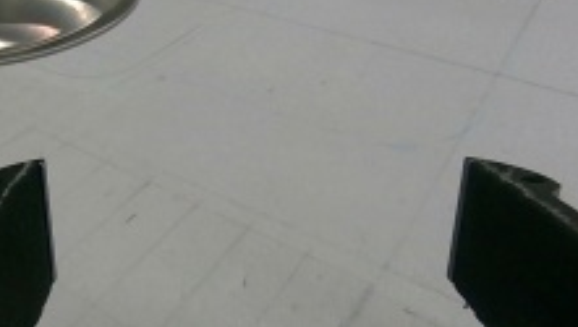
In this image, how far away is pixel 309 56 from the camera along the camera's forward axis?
0.26 meters

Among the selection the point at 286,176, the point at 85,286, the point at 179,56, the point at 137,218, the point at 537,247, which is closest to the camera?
the point at 537,247

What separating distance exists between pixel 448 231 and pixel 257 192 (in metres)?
0.06

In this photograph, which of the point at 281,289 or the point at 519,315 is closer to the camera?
the point at 519,315

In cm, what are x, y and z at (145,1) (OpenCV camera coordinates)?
(-7.8, -8.7, 29.9)

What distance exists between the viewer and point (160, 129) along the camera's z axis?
211 mm

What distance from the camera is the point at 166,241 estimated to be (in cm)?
16.7

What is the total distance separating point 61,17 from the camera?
0.867ft

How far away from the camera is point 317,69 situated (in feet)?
0.82

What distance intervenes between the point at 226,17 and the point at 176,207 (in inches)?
5.52

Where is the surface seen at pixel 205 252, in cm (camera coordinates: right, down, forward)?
(-2.5, 2.6, 16.5)

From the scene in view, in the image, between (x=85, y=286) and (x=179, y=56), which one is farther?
(x=179, y=56)

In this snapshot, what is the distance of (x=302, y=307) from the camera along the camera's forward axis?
0.15m

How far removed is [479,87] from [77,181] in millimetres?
164

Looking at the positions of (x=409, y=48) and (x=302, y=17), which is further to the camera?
(x=302, y=17)

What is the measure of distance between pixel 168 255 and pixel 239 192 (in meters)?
0.03

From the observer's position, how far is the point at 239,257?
0.539 ft

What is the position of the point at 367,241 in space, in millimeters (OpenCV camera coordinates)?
(22, 23, 174)

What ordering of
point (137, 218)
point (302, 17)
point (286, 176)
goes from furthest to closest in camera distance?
point (302, 17) → point (286, 176) → point (137, 218)

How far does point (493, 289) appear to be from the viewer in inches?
3.69

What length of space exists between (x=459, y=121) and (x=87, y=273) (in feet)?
0.48

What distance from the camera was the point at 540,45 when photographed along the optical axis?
0.28 m
